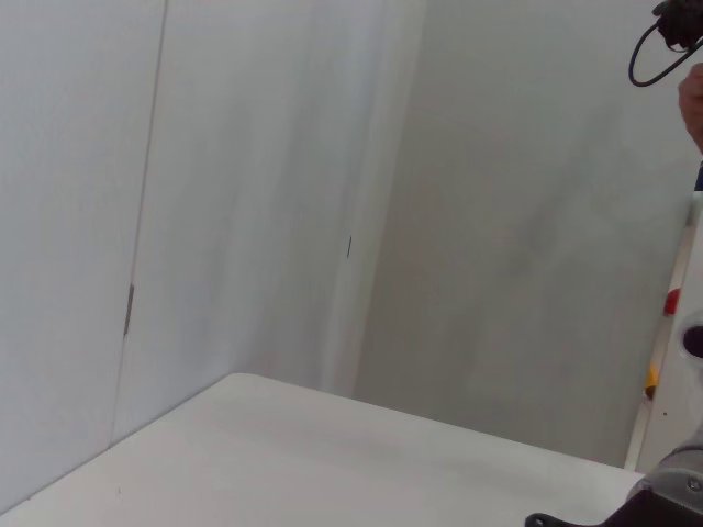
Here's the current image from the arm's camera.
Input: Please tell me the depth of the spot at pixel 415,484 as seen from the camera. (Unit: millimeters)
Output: 615 millimeters.
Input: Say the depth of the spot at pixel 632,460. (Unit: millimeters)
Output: 1564 millimeters.
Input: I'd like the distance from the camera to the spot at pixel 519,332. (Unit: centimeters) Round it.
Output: 158 centimeters.
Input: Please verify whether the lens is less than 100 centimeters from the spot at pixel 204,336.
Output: Yes.
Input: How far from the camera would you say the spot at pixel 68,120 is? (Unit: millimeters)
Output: 429 millimeters.
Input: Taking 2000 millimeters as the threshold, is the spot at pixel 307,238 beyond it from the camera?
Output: No.
